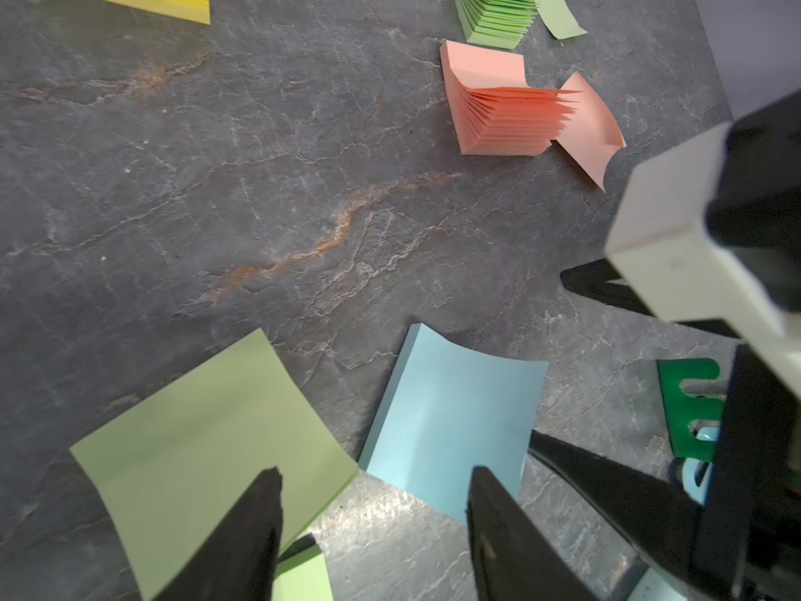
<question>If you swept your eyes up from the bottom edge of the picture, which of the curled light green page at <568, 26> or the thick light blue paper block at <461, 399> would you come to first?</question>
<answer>the thick light blue paper block</answer>
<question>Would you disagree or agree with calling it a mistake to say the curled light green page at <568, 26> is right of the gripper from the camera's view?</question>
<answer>disagree</answer>
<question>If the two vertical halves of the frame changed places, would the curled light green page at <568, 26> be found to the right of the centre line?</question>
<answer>no</answer>
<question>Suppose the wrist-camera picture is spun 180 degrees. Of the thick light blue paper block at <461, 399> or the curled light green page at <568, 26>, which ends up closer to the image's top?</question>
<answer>the thick light blue paper block</answer>
